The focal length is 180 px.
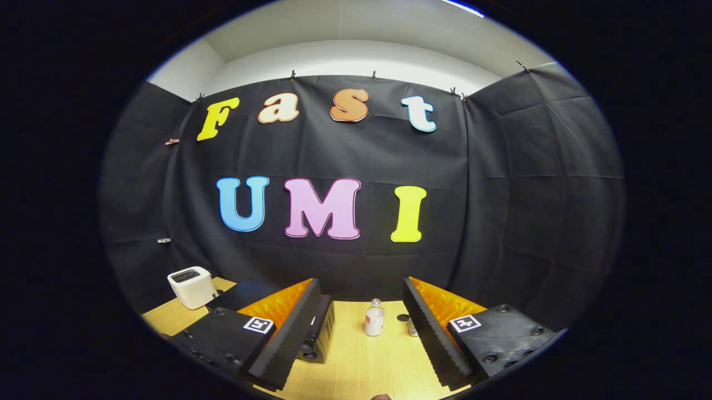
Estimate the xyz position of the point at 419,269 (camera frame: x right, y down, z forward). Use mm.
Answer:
(291, 358, 841)

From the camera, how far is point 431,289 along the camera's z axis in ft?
0.37

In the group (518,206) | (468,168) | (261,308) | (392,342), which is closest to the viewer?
(261,308)

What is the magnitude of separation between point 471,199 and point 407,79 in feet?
2.79

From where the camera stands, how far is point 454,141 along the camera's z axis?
80.9 cm

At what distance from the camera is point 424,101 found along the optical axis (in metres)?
0.77

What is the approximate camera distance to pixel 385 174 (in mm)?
782

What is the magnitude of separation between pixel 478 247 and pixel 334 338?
2.640ft

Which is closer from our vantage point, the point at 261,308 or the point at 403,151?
the point at 261,308

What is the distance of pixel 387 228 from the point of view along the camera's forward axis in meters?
0.80

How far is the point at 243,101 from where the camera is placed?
666mm

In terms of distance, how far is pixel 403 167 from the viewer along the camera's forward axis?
0.79 m

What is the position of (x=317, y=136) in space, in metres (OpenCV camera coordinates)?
(-0.193, -0.354, 0.728)

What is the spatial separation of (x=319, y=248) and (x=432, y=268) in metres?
0.58

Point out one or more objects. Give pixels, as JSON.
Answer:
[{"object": "worktop", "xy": [356, 361]}]

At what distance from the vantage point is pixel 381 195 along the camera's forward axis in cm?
78.8

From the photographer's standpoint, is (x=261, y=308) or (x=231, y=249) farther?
(x=231, y=249)

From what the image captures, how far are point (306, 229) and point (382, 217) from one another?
1.105 feet
